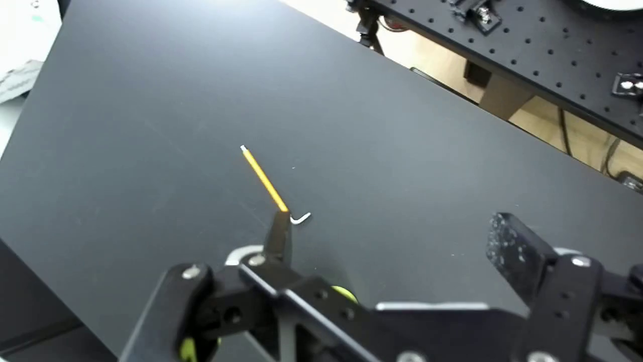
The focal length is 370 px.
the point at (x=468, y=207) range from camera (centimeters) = 50.4
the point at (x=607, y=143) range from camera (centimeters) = 112.9
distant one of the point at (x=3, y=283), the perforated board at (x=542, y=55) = point at (x=3, y=283)
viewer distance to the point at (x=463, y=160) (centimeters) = 50.6
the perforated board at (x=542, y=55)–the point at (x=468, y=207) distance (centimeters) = 21.6
